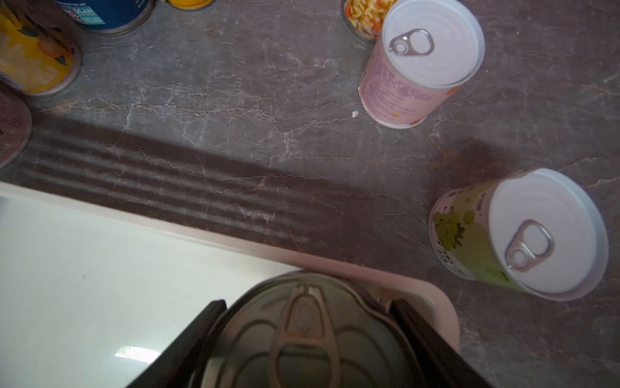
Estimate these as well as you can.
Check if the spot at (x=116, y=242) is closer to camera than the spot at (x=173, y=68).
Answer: Yes
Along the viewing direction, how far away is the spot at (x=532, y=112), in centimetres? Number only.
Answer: 22.0
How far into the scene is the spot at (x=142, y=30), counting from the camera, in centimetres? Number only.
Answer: 22.0
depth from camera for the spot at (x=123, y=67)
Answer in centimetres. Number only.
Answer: 21.1
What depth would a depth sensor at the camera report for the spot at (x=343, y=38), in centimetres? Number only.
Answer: 22.8
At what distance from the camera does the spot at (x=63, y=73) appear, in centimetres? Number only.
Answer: 19.6
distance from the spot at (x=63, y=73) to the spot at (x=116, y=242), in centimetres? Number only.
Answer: 15.4
